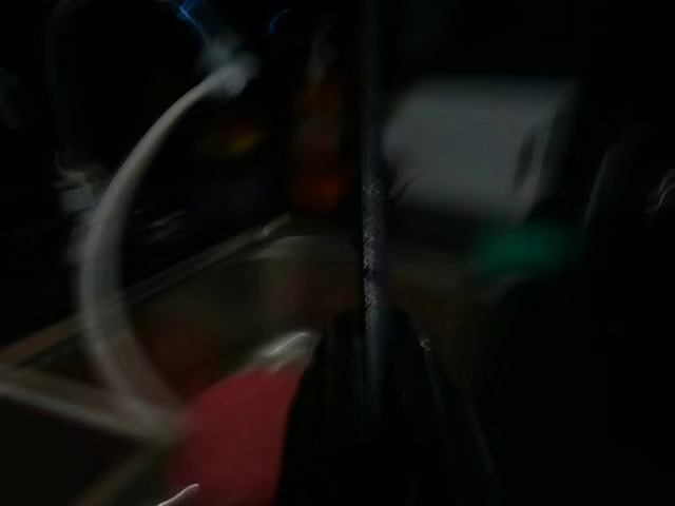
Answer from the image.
How do point (66,358) and point (377,298) compare, which is closer to the camera?
Point (377,298)
How far into the scene is point (223,300), counting from the camera? [cm]
Approx. 57.8 centimeters
In terms of depth, which comes first from the camera: point (225,247) or point (355,353)?
Point (355,353)
What depth would a depth sensor at the camera report for point (401,362)? [cm]
Approx. 7.8 centimeters
How far apart are point (401,362) and point (223,300) in real space, point to point? [cm]
Approx. 53.0 centimeters
What depth does the camera see point (220,244) at? [cm]
Approx. 59.1 centimeters
Using depth, how far is point (377,298) from point (220,244)? [cm]
Approx. 53.4 centimeters
How far is point (225,247) to point (66,358)? [cm]
Approx. 23.5 centimeters
